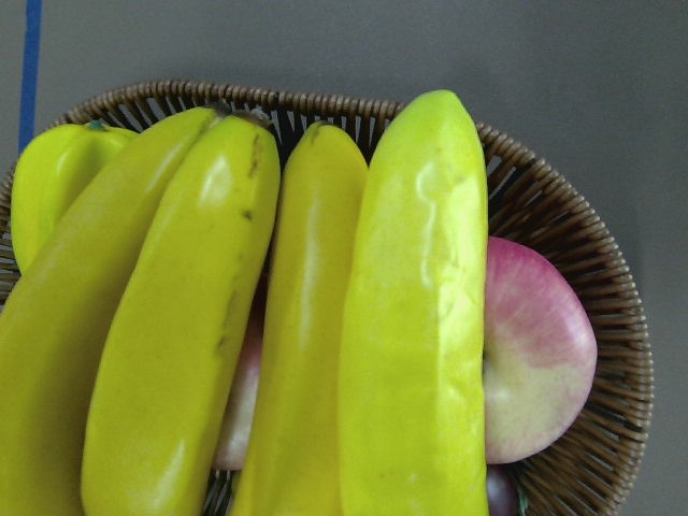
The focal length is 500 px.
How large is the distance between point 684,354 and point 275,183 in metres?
0.202

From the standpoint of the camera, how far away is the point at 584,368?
0.535 ft

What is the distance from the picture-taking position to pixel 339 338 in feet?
0.493

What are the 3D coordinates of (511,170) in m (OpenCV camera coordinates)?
(0.067, -0.035, 0.200)

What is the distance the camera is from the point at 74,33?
0.275 meters

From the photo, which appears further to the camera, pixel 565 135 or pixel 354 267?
pixel 565 135

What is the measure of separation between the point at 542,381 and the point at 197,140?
0.138m

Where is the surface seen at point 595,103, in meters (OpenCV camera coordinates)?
(0.115, -0.070, 0.227)

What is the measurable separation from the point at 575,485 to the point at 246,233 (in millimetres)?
170

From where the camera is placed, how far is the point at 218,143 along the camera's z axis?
15.6 cm

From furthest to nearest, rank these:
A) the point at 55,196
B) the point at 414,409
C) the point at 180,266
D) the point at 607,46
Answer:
the point at 607,46, the point at 55,196, the point at 180,266, the point at 414,409

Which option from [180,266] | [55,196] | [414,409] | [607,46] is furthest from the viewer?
[607,46]

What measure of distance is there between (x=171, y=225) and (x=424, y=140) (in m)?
0.078

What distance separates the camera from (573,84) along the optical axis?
0.228 m

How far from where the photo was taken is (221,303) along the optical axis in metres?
0.149

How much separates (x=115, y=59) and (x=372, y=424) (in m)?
0.247

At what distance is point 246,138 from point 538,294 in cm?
10.6

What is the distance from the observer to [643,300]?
0.229 m

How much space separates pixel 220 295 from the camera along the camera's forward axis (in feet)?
0.489

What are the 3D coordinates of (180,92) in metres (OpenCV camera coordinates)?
(-0.073, -0.072, 0.219)

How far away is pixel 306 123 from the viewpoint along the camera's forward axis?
0.211m

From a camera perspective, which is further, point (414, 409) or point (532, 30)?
point (532, 30)

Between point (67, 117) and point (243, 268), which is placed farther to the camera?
point (67, 117)
